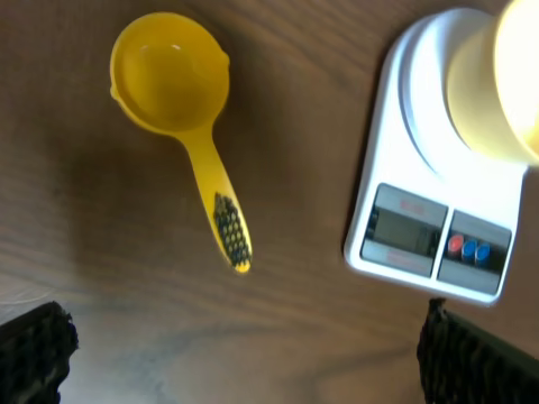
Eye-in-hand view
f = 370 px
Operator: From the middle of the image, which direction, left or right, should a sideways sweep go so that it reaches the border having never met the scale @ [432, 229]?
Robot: Left
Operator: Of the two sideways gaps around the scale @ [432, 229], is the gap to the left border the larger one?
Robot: Yes
